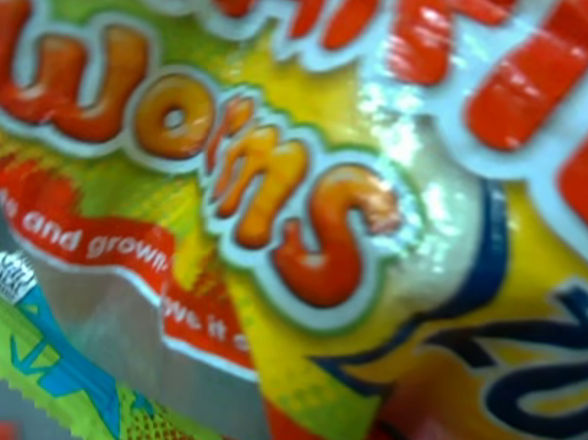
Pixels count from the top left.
Operator: For this image, determine the depth of the surface at x=361, y=391.
Robot: 62 millimeters.
Operator: Where along the depth axis is the surface at x=322, y=394, counting from the camera?
Robot: 62 millimeters.
Operator: Checking: how far is the surface at x=406, y=416 from my camera right now?
Robot: 64 millimeters.
Operator: Under 100 millimeters from the camera, the surface at x=302, y=381?
Robot: Yes.
Operator: how about the surface at x=363, y=391, is it farther than 30 millimeters from the camera
Robot: Yes.
